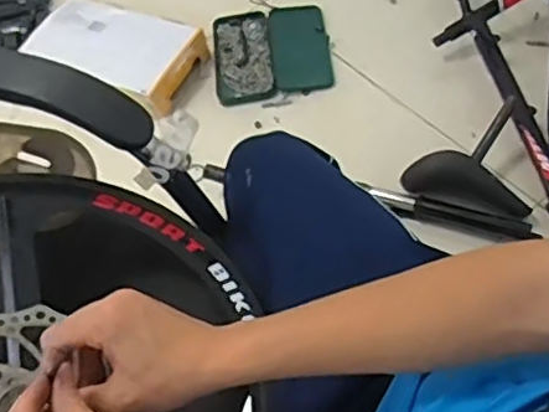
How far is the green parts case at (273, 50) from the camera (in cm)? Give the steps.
Edges: (214, 64), (330, 45)
Actual size ≈ 25.5 cm
Apparent size = √((330 - 214)² + (64 - 45)²) = 118 px
Focal length ≈ 700 px
Distance = focal length · actual size / apparent size = 700 · 25.5 / 118 = 151.3 cm
